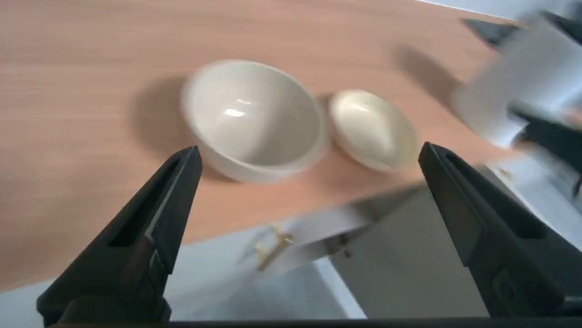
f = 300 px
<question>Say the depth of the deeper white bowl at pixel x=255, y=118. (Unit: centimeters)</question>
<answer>37.6</answer>
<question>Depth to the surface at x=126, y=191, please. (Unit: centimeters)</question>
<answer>29.4</answer>
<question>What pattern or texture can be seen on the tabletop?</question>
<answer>The tabletop has a wood-like surface with faint, blurred grain.</answer>
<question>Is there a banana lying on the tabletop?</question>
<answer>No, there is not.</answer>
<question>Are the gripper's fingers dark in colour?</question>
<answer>Yes, they are.</answer>
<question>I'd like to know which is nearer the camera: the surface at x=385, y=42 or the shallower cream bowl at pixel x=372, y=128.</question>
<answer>shallower cream bowl at pixel x=372, y=128</answer>
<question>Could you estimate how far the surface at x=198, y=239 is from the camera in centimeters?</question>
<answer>28.4</answer>
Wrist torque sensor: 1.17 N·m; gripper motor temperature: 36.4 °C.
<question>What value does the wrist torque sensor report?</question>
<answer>1.17 N·m</answer>
